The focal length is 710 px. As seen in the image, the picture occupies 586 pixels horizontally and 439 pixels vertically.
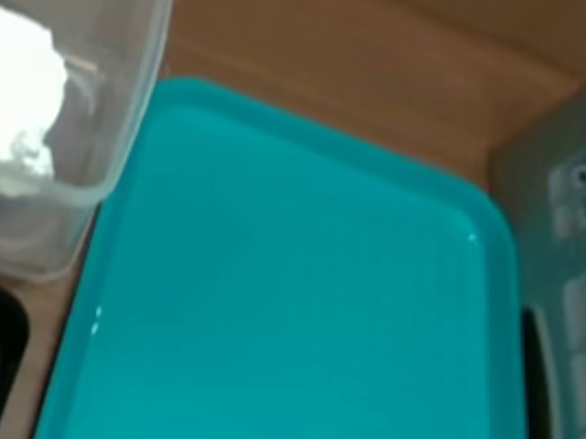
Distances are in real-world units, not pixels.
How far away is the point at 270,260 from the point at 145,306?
9.7cm

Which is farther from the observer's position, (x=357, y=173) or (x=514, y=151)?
(x=514, y=151)

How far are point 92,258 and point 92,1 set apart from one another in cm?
16.6

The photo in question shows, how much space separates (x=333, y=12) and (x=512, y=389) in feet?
1.14

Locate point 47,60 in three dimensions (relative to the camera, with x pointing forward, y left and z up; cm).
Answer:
(45.1, 15.9, 10.4)

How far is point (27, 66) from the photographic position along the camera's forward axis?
0.43 meters

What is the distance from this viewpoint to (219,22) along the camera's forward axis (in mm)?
581

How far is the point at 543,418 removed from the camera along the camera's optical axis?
1.622 feet

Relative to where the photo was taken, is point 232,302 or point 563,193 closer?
point 232,302

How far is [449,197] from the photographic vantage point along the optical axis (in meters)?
0.58

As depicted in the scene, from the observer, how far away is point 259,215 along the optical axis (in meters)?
0.50

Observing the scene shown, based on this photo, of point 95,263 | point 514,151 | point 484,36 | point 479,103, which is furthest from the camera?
point 484,36

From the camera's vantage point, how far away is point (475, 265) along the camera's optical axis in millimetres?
567

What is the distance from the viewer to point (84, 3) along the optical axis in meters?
0.45

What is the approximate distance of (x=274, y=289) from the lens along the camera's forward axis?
472 mm

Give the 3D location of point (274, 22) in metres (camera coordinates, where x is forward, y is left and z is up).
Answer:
(0.610, 0.018, 0.160)

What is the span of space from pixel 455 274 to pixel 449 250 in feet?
0.07

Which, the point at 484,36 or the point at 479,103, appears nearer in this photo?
the point at 479,103

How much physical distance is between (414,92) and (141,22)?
282mm

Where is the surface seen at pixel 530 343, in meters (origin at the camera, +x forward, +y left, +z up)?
(0.523, -0.159, -0.087)

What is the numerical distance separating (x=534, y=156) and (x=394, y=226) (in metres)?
0.13

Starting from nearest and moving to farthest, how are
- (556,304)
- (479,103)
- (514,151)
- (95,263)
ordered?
(95,263), (556,304), (514,151), (479,103)

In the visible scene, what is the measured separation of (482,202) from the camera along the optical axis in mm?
582
